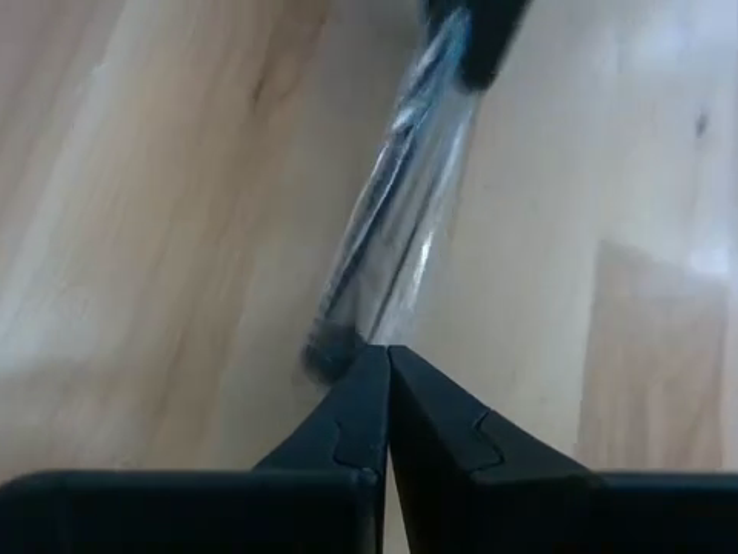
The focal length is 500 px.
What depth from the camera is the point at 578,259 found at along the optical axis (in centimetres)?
12.1

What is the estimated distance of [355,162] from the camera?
108 millimetres

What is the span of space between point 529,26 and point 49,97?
0.373 ft

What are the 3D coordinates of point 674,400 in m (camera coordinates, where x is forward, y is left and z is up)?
(0.123, -0.074, -0.030)

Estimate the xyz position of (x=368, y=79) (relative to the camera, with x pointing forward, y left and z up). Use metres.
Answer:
(0.113, 0.000, 0.045)

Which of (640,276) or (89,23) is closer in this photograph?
(89,23)

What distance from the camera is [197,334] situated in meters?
0.092

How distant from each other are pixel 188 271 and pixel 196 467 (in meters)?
0.036

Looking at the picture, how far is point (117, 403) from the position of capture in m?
0.085

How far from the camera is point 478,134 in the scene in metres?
0.121

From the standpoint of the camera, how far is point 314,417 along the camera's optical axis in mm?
70

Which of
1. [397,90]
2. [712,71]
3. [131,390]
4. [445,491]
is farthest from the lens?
[712,71]

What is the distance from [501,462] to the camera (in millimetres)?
60

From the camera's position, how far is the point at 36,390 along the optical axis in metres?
0.082

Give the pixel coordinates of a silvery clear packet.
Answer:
[397,217]

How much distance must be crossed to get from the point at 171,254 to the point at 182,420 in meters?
0.031

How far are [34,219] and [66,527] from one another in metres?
0.075

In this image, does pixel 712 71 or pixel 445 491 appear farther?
pixel 712 71
